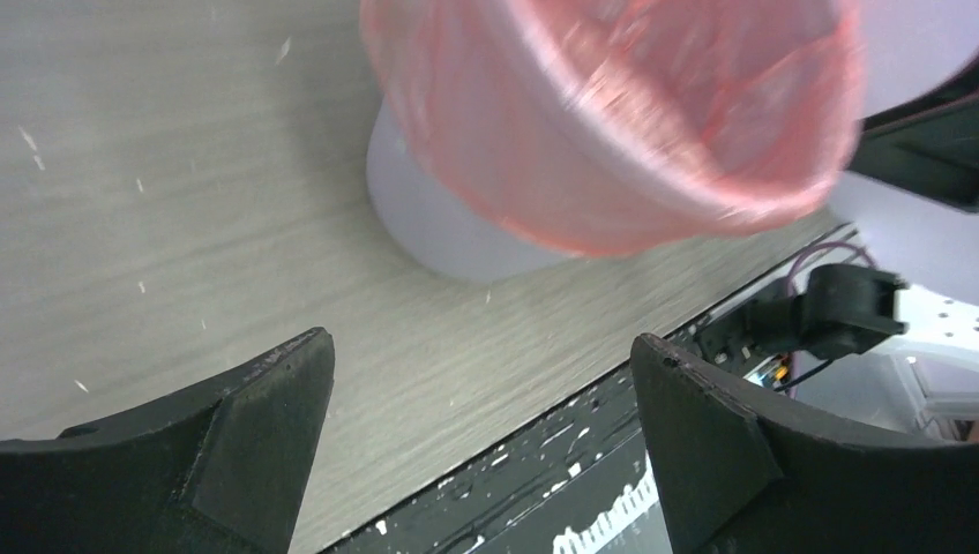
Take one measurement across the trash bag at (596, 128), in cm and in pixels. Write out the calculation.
Real span ≈ 23.8 cm
Edges: (401, 128), (858, 128)
Span in pixels = 858 - 401 = 457 px
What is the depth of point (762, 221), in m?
0.202
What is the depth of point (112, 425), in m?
0.078
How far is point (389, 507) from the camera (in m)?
0.378
